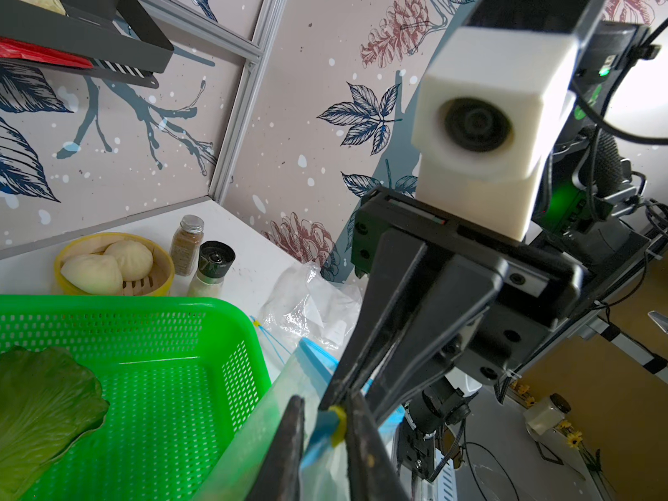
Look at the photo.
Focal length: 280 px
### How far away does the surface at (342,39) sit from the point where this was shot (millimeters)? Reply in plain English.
Looking through the camera, the surface at (342,39) is about 689mm away.

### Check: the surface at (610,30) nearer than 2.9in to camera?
Nope

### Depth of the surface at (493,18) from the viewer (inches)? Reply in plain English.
The camera is separated from the surface at (493,18) by 3.0in.

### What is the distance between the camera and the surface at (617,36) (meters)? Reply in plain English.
The distance between the lens and the surface at (617,36) is 0.128m.

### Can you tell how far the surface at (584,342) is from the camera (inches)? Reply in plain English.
From the lens, the surface at (584,342) is about 30.4in away.

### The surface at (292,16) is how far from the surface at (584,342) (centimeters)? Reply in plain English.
Going straight from the surface at (584,342) to the surface at (292,16) covers 110.0cm.

